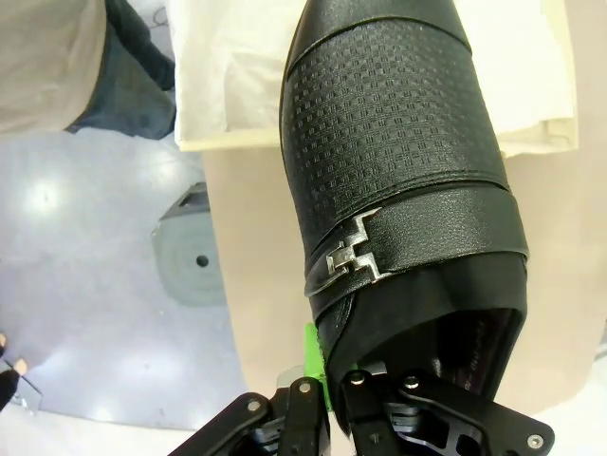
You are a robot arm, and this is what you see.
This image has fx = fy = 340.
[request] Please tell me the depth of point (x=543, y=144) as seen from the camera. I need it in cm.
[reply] 33.2 centimetres
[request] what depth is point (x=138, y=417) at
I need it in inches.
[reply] 59.8 inches
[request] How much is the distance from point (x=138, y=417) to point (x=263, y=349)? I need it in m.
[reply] 1.616 metres
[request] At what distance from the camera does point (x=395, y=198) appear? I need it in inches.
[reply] 3.8 inches
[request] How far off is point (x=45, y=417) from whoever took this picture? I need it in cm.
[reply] 149.9 centimetres
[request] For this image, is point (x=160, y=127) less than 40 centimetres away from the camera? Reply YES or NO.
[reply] NO
